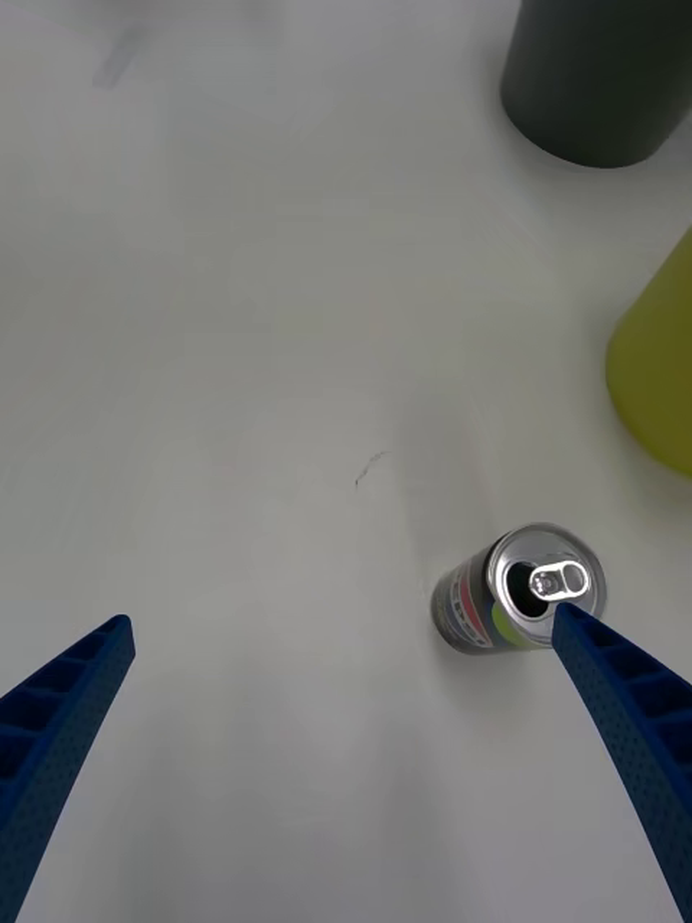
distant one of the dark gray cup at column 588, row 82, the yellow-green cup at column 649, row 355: The dark gray cup.
